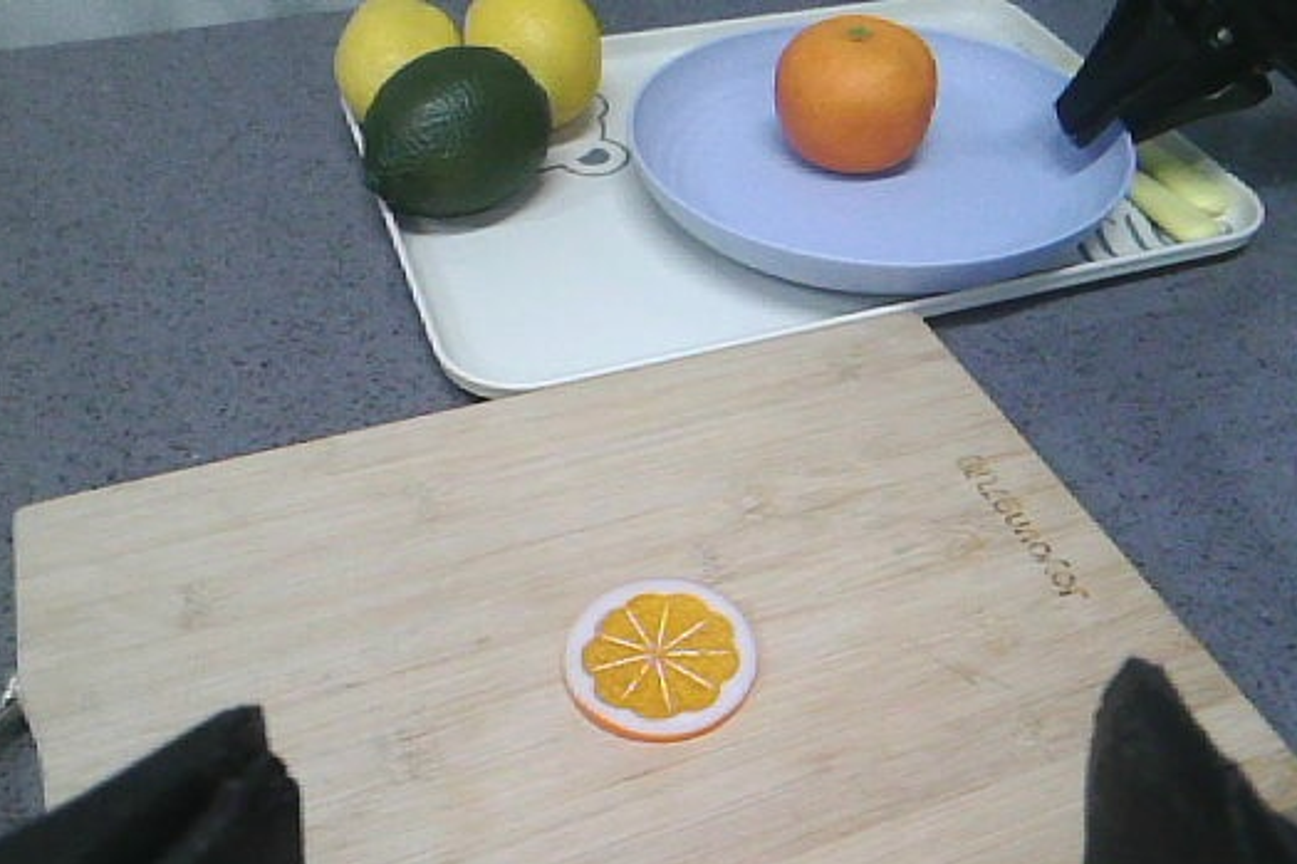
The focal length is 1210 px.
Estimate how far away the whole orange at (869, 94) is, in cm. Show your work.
Actual span ≈ 7.0 cm
Edges: (775, 94), (934, 94)
Apparent span = 934 − 775 = 159 px
Distance from the camera = focal length × actual span ÷ apparent span = 1210 × 7.0 ÷ 159 = 53.3 cm
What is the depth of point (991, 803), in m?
0.33
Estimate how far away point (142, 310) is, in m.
0.48
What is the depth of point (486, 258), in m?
0.52
